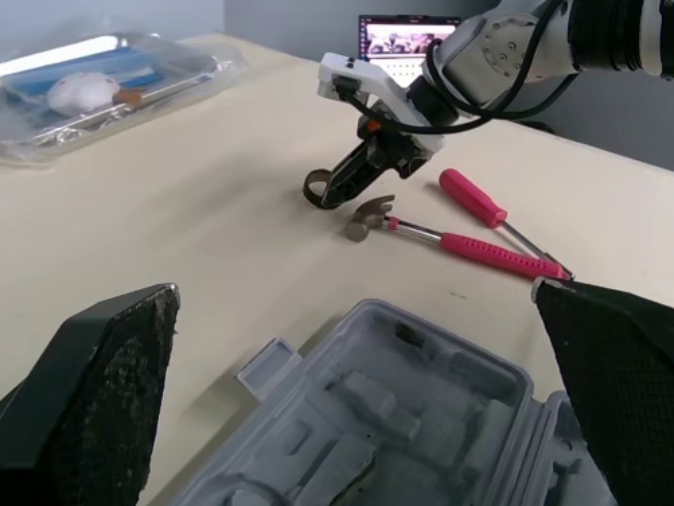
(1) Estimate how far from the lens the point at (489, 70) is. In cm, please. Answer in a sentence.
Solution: The depth of the point at (489, 70) is 36.8 cm.
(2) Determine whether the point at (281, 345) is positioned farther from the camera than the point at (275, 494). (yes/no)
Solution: Yes
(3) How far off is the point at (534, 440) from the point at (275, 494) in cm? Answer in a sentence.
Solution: The distance separating the point at (275, 494) and the point at (534, 440) is roughly 13.7 cm.
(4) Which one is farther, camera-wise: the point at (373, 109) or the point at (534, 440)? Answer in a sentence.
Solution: Looking at the point at (373, 109) and the point at (534, 440), the one further back is the point at (373, 109).
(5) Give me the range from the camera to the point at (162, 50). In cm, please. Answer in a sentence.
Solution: The point at (162, 50) has a depth from the camera of 70.3 cm.
